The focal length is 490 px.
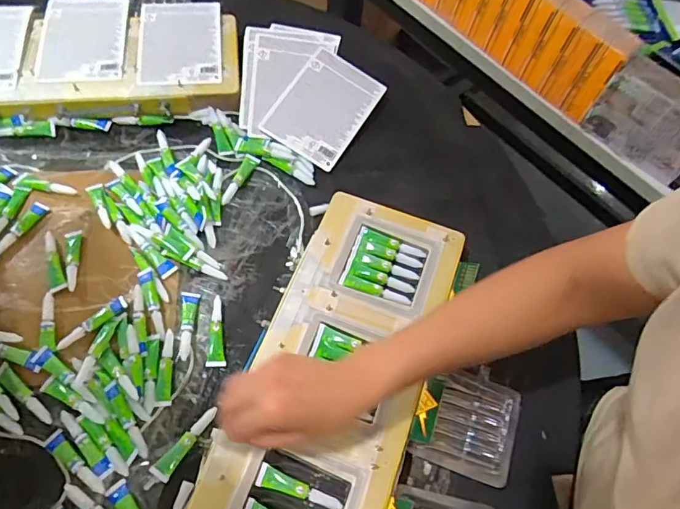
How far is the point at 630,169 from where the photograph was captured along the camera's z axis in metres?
0.702

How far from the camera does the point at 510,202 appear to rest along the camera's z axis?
645mm

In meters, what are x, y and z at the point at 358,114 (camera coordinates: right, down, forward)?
(0.026, -0.197, 0.697)

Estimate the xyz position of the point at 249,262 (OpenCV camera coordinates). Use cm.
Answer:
(-11.0, 1.1, 59.3)

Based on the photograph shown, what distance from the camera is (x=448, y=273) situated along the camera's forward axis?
561 mm

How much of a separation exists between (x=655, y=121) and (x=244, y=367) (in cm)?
60.4

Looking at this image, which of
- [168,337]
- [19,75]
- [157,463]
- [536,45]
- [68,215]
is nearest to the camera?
[157,463]

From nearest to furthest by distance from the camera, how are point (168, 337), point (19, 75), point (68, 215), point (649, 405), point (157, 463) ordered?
point (649, 405) → point (157, 463) → point (168, 337) → point (68, 215) → point (19, 75)

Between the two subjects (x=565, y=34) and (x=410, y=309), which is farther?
(x=565, y=34)

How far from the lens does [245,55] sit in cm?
72.8

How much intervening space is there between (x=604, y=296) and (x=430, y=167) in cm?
34.7

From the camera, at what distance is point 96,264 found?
0.562 m

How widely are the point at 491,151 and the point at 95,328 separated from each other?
1.860ft

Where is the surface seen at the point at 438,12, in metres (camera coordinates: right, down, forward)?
(0.162, -0.400, 0.827)

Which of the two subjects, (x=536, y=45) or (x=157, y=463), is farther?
(x=536, y=45)

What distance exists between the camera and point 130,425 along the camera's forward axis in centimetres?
47.6

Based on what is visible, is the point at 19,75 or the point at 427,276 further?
the point at 19,75

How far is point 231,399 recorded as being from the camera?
0.407m

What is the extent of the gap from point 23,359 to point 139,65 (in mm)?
417

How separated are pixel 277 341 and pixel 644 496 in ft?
1.093

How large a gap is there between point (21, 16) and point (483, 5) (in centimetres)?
68.4

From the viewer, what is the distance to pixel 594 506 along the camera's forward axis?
1.377 ft

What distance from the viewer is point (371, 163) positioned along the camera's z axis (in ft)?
2.234
